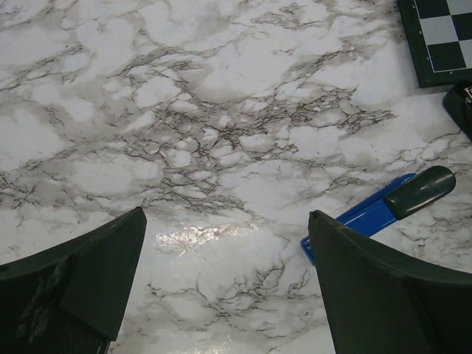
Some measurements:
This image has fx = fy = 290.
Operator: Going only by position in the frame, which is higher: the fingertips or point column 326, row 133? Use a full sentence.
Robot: In the frame, point column 326, row 133 appears higher than the fingertips.
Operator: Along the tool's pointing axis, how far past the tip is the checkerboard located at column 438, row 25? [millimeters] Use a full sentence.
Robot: The forward offset of the checkerboard located at column 438, row 25 from the gripper's fingertips along the gripper's pointing direction is 271 mm.
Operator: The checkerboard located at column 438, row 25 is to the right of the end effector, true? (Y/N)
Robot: Y
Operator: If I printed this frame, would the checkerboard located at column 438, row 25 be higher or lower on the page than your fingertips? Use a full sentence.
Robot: In the frame, the checkerboard located at column 438, row 25 appears higher than the fingertips.
